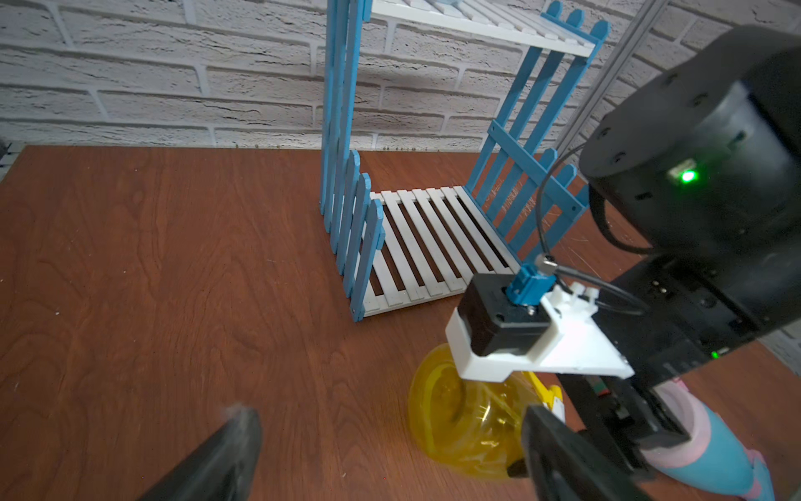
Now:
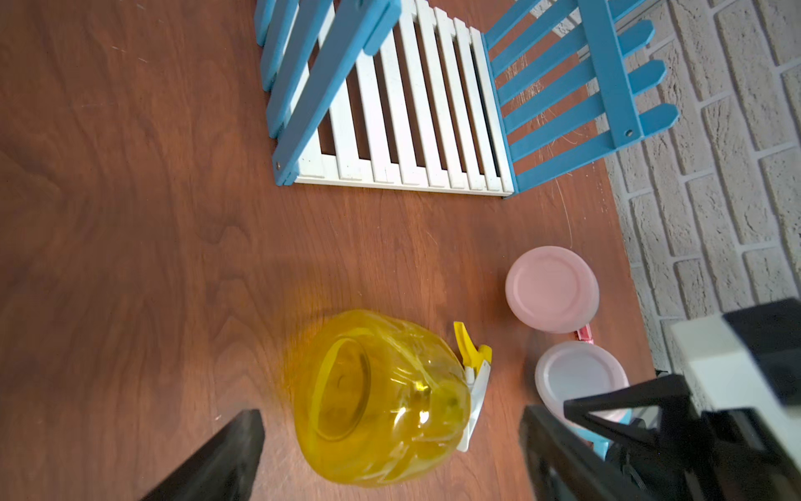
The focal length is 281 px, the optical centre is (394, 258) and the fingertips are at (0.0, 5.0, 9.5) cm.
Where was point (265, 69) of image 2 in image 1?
[339, 264]
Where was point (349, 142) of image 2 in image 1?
[390, 283]
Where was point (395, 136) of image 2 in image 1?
[418, 270]
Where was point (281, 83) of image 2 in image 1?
[347, 267]
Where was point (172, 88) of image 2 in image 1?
[299, 291]
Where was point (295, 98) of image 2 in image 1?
[355, 272]
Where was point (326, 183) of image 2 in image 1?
[382, 311]
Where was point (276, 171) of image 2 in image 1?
[353, 314]
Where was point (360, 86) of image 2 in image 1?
[390, 251]
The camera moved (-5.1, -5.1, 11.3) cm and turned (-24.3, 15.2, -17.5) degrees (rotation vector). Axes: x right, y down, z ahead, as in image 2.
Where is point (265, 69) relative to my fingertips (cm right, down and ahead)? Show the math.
In image 1: (339, 264)
Lens distortion: small, but non-square pixels can throw off triangulation
Depth by eye ≈ 20.6 cm
Right of the camera ≈ -9.4 cm
Down from the camera ≈ -13.0 cm
Offset = (right, down, depth) - fingertips = (-9.4, -13.0, 20.6) - (0.0, 5.0, 9.5) = (-9.4, -18.0, 11.1) cm
Would closing now pinch that exact spot? no
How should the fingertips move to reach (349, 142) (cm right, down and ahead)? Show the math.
In image 1: (390, 283)
Lens distortion: small
With the camera's turn undone = (390, 283) rotated by (24.3, -15.2, 17.5) degrees = (322, 145)
Parallax in x = 322 - 349 = -27 px
Pixels from centre = 322 - 394 = -72 px
Depth = (focal length · move right - pixels from centre · move ahead) / parallax = (281 · (-5.1) - (-72) · 11.3) / (-27) = (-1433.1 - (-813.6)) / (-27) = -619.5 / (-27) = 22.9 cm
Right of the camera ≈ -3.6 cm
Down from the camera ≈ -8.8 cm
Offset = (right, down, depth) - fingertips = (-3.6, -8.8, 22.9) - (0.0, 5.0, 9.5) = (-3.6, -13.8, 13.4) cm
Would closing now pinch that exact spot? no
